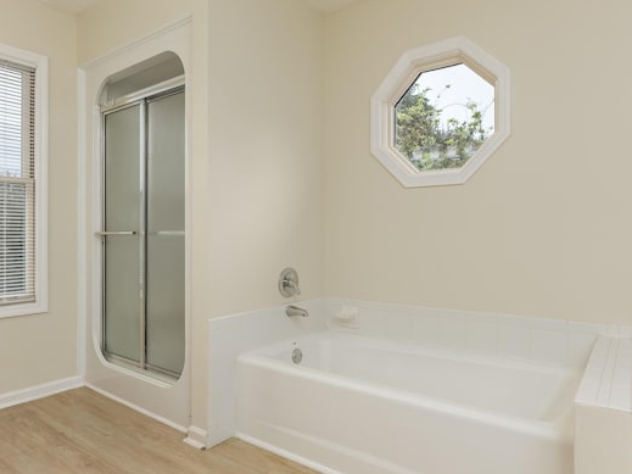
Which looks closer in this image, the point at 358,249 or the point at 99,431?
the point at 99,431

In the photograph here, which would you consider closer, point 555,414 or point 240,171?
point 555,414

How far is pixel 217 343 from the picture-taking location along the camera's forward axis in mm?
2248

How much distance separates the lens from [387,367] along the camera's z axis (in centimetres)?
258

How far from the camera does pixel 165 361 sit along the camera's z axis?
263 centimetres

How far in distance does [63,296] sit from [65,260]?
250mm

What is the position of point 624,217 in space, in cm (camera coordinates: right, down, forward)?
(144, -9, 205)

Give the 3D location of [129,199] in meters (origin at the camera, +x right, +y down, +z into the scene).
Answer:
(-1.22, -0.25, 2.83)

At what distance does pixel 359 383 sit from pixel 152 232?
1.59 meters

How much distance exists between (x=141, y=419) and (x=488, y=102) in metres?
2.66

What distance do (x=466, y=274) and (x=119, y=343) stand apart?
226cm

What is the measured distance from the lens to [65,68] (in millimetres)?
2925

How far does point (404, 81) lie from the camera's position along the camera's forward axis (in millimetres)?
2692

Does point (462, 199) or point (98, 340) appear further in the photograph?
point (98, 340)

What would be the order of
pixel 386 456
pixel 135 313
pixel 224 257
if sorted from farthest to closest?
pixel 135 313, pixel 224 257, pixel 386 456

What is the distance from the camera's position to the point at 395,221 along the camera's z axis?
2.71 meters

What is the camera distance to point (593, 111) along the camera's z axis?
211 cm

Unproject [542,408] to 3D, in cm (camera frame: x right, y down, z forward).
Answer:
(106, 80, 204)

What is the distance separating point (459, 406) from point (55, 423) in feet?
7.14

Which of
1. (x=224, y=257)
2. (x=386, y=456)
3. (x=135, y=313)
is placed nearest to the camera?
(x=386, y=456)

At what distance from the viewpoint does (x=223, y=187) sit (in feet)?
7.45

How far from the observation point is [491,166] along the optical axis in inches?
93.3

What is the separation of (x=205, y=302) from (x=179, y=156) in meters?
0.90
